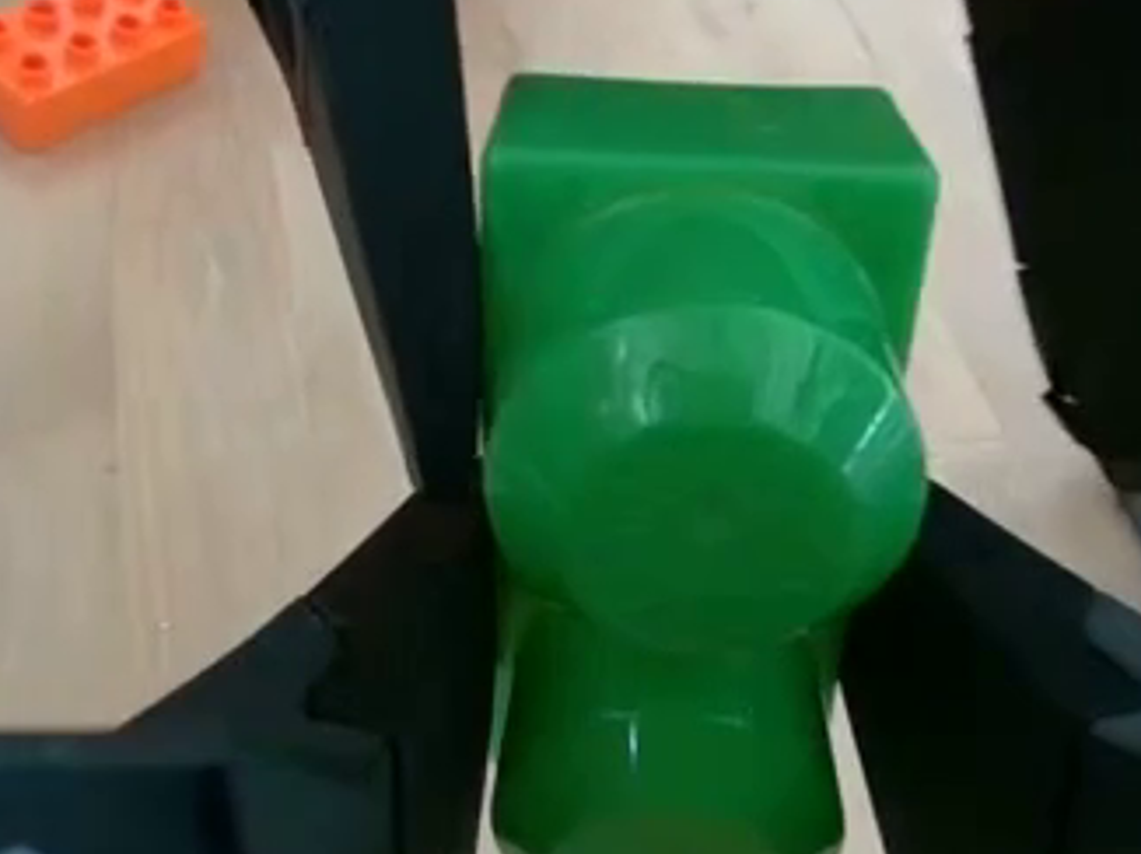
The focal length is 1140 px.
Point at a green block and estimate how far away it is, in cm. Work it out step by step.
Pixel: (705, 211)
Opposite edges: (491, 504), (922, 504)
Size in pixels = 922 − 491 = 431 px
Actual size ≈ 2.7 cm
Depth = focal length × actual size / size in pixels = 1140 × 2.7 / 431 = 7.1 cm
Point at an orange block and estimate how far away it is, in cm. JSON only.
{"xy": [96, 43], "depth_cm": 31.0}
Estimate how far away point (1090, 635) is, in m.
0.069
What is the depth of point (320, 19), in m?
0.081
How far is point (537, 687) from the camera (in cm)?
8.2
